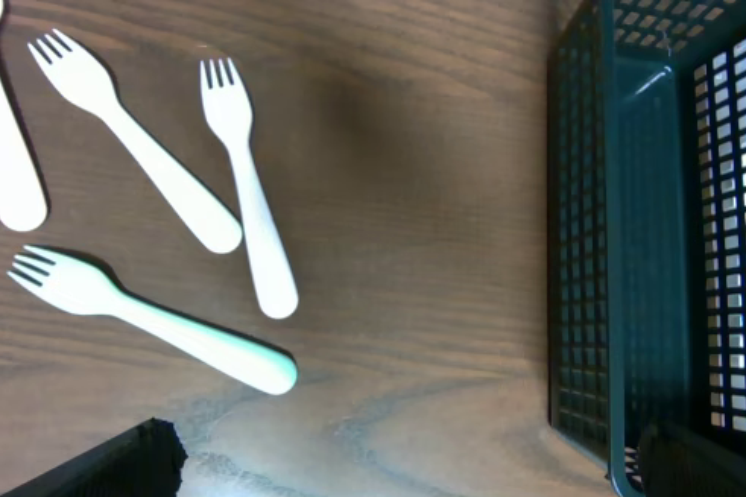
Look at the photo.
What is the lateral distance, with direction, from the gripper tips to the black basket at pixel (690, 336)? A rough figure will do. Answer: 19 cm right.
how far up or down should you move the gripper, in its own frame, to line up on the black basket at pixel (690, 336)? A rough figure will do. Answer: 11 cm down.
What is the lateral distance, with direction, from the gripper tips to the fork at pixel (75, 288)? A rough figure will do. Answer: 17 cm left.
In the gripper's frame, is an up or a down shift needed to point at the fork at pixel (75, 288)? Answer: Down.
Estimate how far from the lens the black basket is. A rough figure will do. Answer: 33 cm.
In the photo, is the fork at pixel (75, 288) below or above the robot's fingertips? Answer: Above.
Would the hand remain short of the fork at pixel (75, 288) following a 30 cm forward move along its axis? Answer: No.
